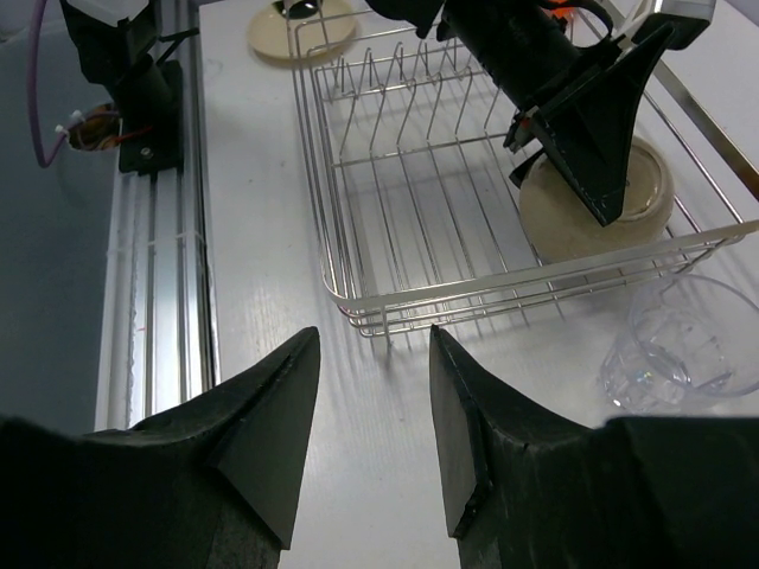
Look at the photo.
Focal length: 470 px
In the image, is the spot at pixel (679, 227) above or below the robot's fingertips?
above
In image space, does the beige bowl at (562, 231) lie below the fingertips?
no
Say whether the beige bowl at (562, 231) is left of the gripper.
no
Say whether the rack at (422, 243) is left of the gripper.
no
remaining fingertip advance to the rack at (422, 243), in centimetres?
23.2 centimetres
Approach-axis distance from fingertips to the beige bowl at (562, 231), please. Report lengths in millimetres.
185 millimetres
